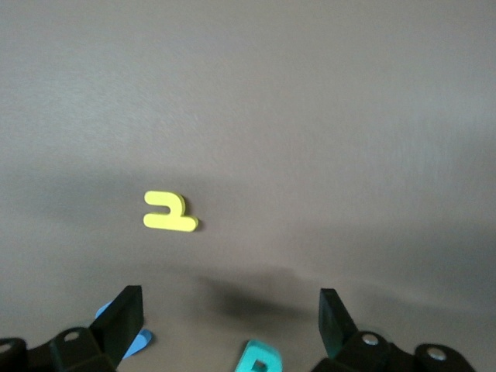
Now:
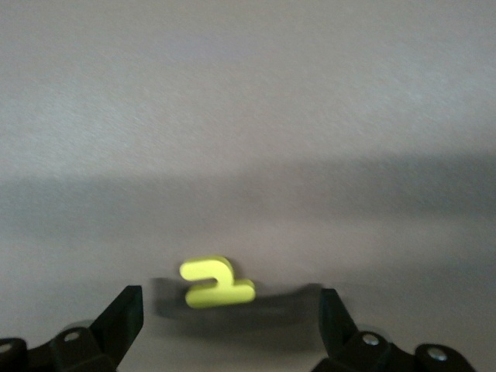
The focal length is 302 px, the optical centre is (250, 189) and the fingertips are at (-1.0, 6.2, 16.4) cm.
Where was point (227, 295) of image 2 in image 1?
[175, 222]
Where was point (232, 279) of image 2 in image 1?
[182, 212]
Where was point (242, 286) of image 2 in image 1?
[188, 218]
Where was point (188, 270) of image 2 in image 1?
[150, 196]
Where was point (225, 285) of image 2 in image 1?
[175, 215]
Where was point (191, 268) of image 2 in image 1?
[153, 195]
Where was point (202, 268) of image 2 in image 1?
[161, 197]
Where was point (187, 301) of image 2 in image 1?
[144, 220]
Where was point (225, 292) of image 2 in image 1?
[173, 219]
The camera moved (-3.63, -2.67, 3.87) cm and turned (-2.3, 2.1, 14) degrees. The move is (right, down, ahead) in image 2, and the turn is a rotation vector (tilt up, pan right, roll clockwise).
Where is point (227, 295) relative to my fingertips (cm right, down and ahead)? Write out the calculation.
Match in image 1: (175, 222)
Lens distortion: small
With the camera's turn undone = (175, 222) rotated by (2.3, -2.1, -14) degrees = (172, 229)
Shift in y = 229 - 295 = -66 px
Pixels from centre = 229 - 189 = 40 px
Depth = (focal length * move down - pixels from centre * move ahead) / shift = (302 * (-2.67) - 40 * 3.87) / (-66) = (-806.34 - 154.8) / (-66) = -961.14 / (-66) = 14.6 cm
Right of the camera = (x - centre x) * depth / focal length = (227 - 250) * 14.6 / 302 = -1.1 cm
Down from the camera = (y - centre y) * depth / focal length = (295 - 189) * 14.6 / 302 = 5.1 cm
From the fingertips = (right, down, depth) - fingertips = (-1.1, 5.1, 14.6) - (-1.0, 6.2, 16.4) = (-0.1, -1.1, -1.8) cm
If I closed now, would that point be between the fingertips? maybe
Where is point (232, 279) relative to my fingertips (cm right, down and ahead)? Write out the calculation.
Match in image 1: (182, 212)
Lens distortion: small
With the camera's turn undone = (182, 212) rotated by (2.3, -2.1, -14) degrees = (177, 217)
Shift in y = 217 - 279 = -62 px
Pixels from centre = 217 - 189 = 28 px
Depth = (focal length * move down - pixels from centre * move ahead) / shift = (302 * (-2.67) - 28 * 3.87) / (-62) = (-806.34 - 108.36) / (-62) = -914.7 / (-62) = 14.8 cm
Right of the camera = (x - centre x) * depth / focal length = (232 - 250) * 14.8 / 302 = -0.9 cm
Down from the camera = (y - centre y) * depth / focal length = (279 - 189) * 14.8 / 302 = 4.4 cm
From the fingertips = (right, down, depth) - fingertips = (-0.9, 4.4, 14.8) - (-1.0, 6.2, 16.4) = (0.1, -1.8, -1.6) cm
If I closed now, would that point be between the fingertips? no
